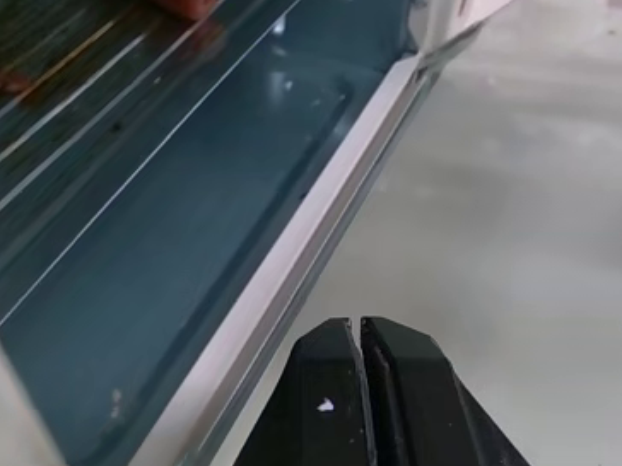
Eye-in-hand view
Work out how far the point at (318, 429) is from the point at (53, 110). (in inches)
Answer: 6.8 inches
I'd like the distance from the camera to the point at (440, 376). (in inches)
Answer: 3.0 inches
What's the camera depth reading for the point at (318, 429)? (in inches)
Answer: 2.6 inches
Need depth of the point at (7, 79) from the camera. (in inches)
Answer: 8.6 inches
